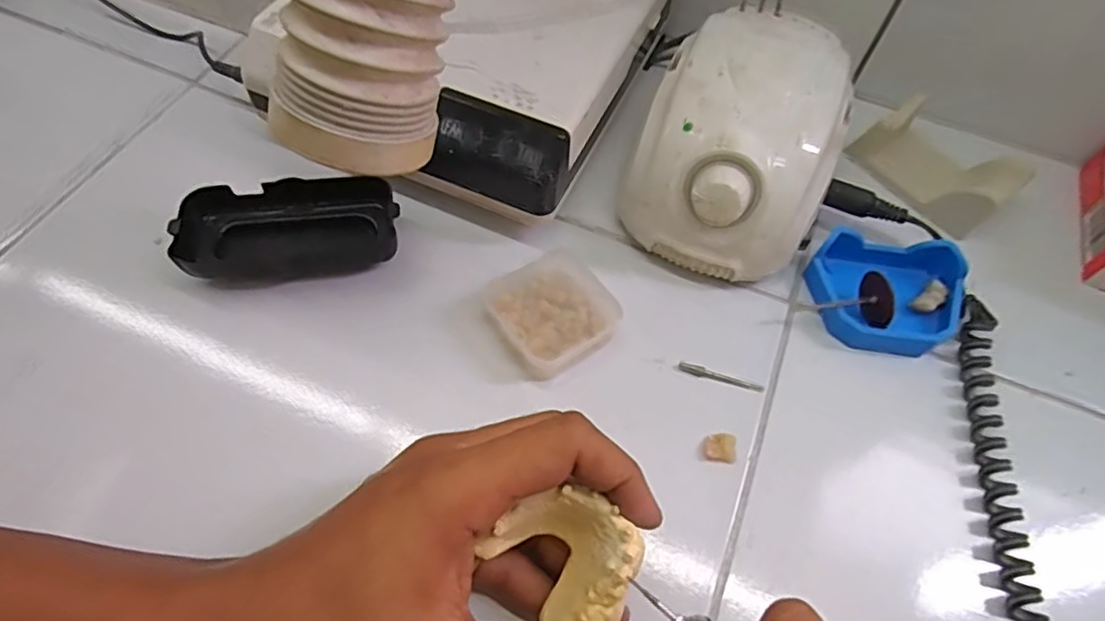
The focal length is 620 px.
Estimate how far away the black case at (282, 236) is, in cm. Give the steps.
Edges: (167, 233), (395, 227)
True size ≈ 12.4 cm
Size in pixels = √((395 − 167)² + (233 − 227)²) = 228 px
Distance from the camera = focal length × true size / size in pixels = 620 × 12.4 / 228 = 33.7 cm
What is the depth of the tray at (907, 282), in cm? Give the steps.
Edges: (803, 277), (967, 277)
True size ≈ 8.9 cm
Size in pixels = 967 − 803 = 164 px
Distance from the camera = focal length × true size / size in pixels = 620 × 8.9 / 164 = 33.6 cm
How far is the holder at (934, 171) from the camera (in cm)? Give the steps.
Edges: (882, 117), (998, 209)
True size ≈ 9.1 cm
Size in pixels = √((998 − 882)² + (209 − 117)²) = 148 px
Distance from the camera = focal length × true size / size in pixels = 620 × 9.1 / 148 = 38.1 cm
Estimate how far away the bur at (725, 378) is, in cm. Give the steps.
Edges: (677, 364), (763, 391)
True size ≈ 4.6 cm
Size in pixels = √((763 − 677)² + (391 − 364)²) = 90 px
Distance from the camera = focal length × true size / size in pixels = 620 × 4.6 / 90 = 31.7 cm
